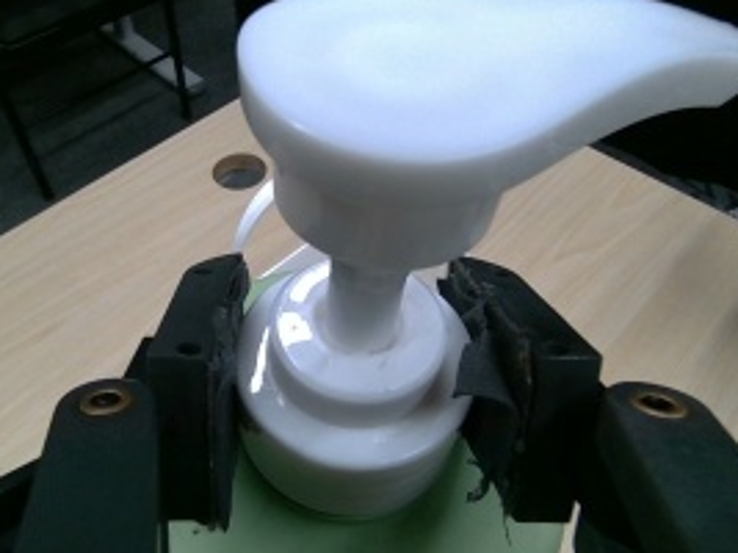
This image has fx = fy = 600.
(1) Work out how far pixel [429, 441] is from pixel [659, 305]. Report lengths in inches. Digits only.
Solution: 17.4
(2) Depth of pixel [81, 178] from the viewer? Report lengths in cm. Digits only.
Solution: 139.9
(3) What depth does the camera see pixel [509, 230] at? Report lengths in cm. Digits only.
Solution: 51.3
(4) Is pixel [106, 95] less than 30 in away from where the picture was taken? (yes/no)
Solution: no
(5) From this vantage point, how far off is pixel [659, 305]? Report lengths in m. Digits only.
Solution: 0.476
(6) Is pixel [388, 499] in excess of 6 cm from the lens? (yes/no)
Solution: yes
